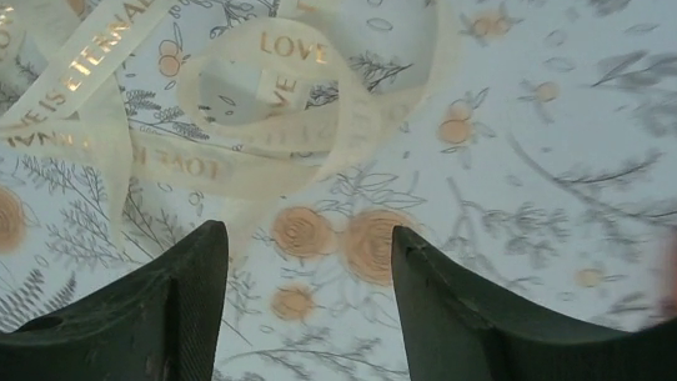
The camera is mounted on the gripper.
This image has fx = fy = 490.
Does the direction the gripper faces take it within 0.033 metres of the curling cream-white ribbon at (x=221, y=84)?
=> nope
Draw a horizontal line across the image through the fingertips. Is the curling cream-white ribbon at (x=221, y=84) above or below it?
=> above
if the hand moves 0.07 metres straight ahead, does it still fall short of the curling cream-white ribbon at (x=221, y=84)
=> yep
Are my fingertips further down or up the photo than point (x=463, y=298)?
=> up
